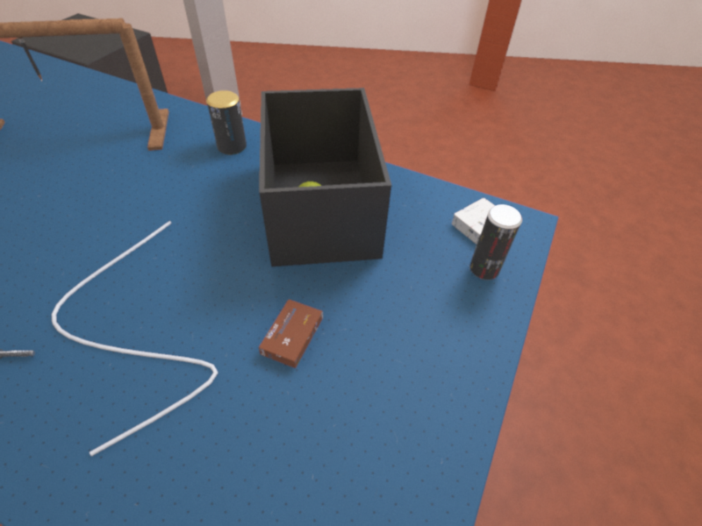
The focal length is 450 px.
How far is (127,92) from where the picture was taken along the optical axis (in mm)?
1170

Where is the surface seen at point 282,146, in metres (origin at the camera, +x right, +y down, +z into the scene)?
(-0.144, -0.246, 0.949)

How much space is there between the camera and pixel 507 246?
2.366ft

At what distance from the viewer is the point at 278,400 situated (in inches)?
24.86

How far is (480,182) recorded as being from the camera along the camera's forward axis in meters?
2.311

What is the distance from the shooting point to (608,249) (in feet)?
6.636

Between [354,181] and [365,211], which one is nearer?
[365,211]

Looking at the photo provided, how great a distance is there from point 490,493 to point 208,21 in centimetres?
230.9

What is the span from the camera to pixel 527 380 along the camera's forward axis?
1.585 meters

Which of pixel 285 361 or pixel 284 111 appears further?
pixel 284 111

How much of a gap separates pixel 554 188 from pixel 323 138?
1.744 meters

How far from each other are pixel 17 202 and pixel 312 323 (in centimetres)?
66.3

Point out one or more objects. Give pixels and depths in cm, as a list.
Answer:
- bolt [16, 353]: 65.5 cm
- can [495, 241]: 71.2 cm
- box [290, 333]: 67.9 cm

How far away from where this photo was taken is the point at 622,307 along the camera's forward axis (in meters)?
1.811

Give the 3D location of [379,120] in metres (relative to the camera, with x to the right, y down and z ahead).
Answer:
(0.170, -0.850, 2.673)

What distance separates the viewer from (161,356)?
666mm

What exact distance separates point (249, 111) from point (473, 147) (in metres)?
1.335

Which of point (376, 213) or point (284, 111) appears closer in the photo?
point (376, 213)
